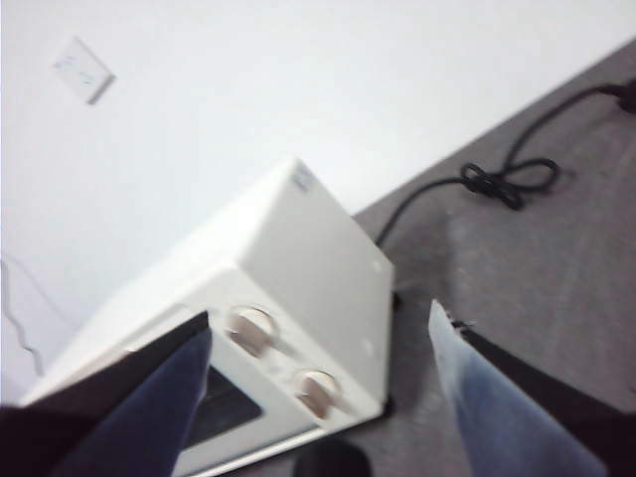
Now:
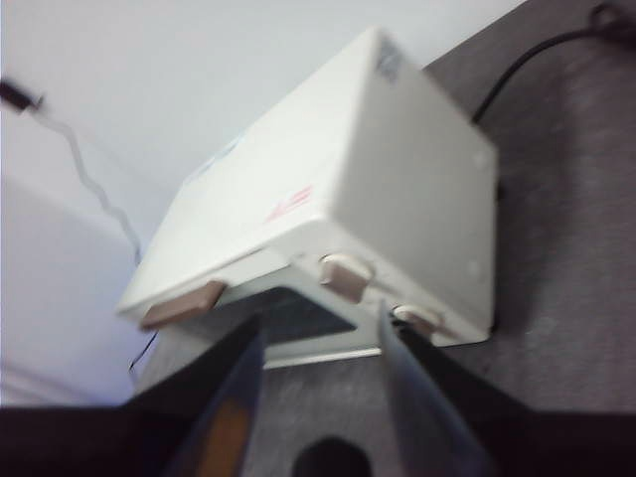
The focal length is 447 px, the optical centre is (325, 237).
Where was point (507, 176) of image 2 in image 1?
[402, 289]
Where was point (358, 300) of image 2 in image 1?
[260, 354]
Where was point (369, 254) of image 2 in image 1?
[272, 307]
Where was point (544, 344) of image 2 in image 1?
[430, 417]
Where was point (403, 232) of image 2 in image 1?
[305, 296]
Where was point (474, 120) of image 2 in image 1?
[377, 244]
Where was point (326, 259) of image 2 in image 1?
[235, 311]
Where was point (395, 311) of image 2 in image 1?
[297, 379]
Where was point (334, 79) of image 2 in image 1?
[259, 189]
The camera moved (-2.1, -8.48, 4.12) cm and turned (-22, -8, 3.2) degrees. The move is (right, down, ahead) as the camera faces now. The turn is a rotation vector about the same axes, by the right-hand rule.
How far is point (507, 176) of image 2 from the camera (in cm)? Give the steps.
In image 1: (402, 289)
Lens distortion: small
Corrected for the turn = (402, 289) rotated by (22, 8, -3.2) degrees = (471, 106)
Parallax in y = 106 - 176 = -70 px
Pixels from centre = 106 - 237 = -131 px
Depth = (focal length × move down - pixels from centre × move ahead) / parallax = (447 × (-8.48) - (-131) × 4.12) / (-70) = (-3790.56 - (-539.72)) / (-70) = -3250.84 / (-70) = 46.4 cm
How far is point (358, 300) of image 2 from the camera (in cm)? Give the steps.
In image 1: (260, 354)
Lens distortion: small
Corrected for the turn = (260, 354) rotated by (22, 8, -3.2) degrees = (326, 181)
Parallax in y = 181 - 300 = -119 px
Pixels from centre = 181 - 237 = -56 px
Depth = (focal length × move down - pixels from centre × move ahead) / parallax = (447 × (-8.48) - (-56) × 4.12) / (-119) = (-3790.56 - (-230.72)) / (-119) = -3559.84 / (-119) = 29.9 cm
